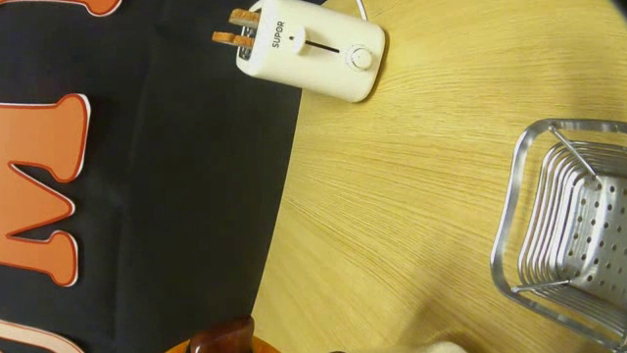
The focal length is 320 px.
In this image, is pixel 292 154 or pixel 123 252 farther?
pixel 292 154

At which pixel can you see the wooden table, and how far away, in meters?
[416,167], 0.307 meters

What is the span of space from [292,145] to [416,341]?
0.444 m

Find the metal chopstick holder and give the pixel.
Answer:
[593,230]

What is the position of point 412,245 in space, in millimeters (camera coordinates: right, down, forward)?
(99, 71, 286)

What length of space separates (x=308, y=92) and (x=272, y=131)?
0.106 meters

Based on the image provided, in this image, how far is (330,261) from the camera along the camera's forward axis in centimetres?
41.5

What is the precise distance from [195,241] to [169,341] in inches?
10.59

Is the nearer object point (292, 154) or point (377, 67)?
point (377, 67)

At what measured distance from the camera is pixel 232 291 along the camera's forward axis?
58.1 cm

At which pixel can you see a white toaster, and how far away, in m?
[309, 47], 0.328 m

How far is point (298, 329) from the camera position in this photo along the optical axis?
0.439m

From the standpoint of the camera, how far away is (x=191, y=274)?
0.529 metres

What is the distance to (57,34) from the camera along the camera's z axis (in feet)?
1.085

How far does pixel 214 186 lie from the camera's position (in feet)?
1.723

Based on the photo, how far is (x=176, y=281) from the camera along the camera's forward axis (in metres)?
0.514

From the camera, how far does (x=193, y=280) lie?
532 mm

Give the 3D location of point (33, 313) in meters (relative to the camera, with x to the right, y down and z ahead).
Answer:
(-0.519, 0.303, 0.365)

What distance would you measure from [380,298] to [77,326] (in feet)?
1.858

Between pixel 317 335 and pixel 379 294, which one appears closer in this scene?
pixel 379 294
